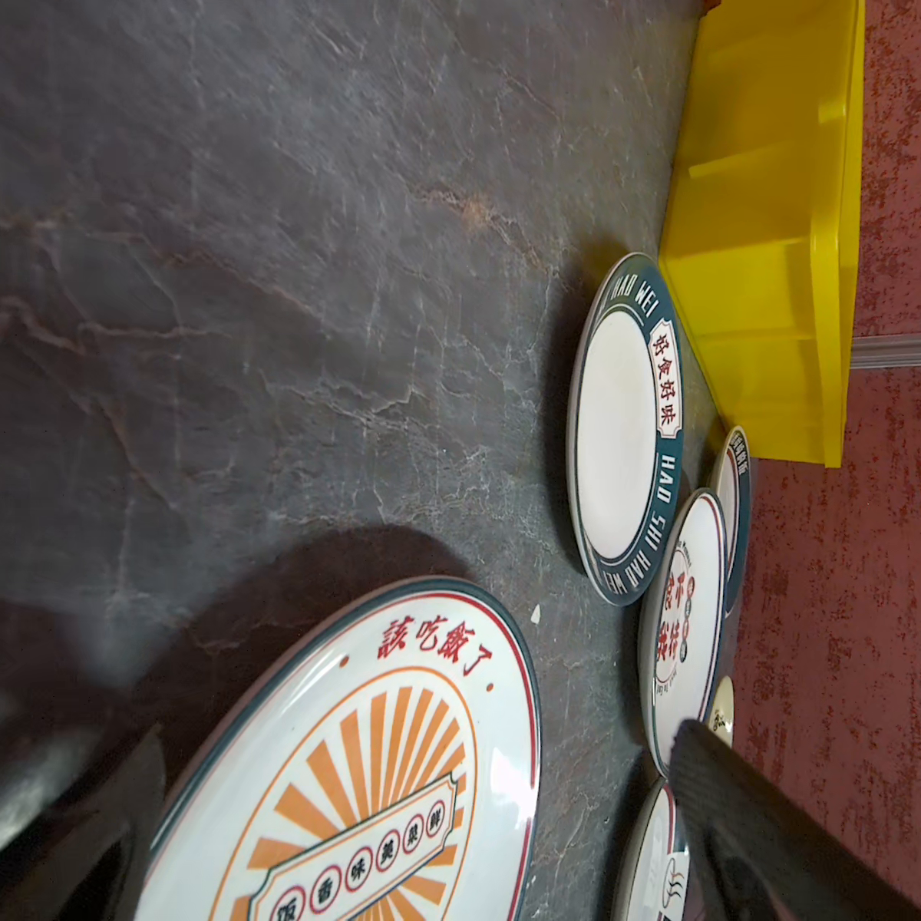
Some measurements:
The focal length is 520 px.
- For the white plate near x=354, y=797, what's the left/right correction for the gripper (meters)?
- 0.019 meters left
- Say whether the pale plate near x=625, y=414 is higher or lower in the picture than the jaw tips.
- higher
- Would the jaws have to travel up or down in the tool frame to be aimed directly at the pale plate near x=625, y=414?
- down
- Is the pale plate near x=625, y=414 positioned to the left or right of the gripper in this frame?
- right
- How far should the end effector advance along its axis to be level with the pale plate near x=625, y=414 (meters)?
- 0.226 meters
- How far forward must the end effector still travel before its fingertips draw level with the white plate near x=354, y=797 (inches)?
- 1.2 inches
